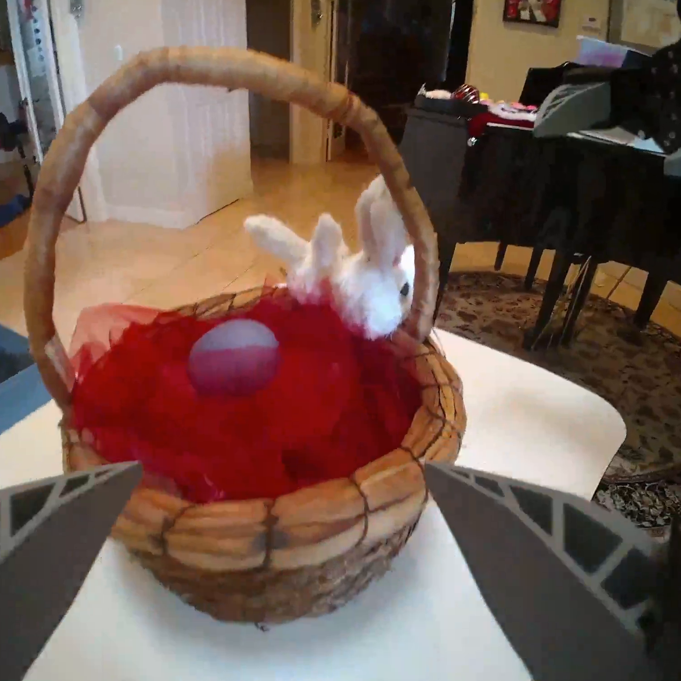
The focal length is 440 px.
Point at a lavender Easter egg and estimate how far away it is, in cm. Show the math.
Pixel: (231, 362)
Edges: (188, 357), (278, 357)
Size in pixels = 278 − 188 = 90 px
Real size ≈ 4.8 cm
Depth = focal length × real size / size in pixels = 440 × 4.8 / 90 = 23.5 cm
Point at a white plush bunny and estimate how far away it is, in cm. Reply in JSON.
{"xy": [372, 281], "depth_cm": 28.0}
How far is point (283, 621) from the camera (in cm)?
24.9
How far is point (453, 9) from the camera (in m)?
3.469
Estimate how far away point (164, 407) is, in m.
0.217
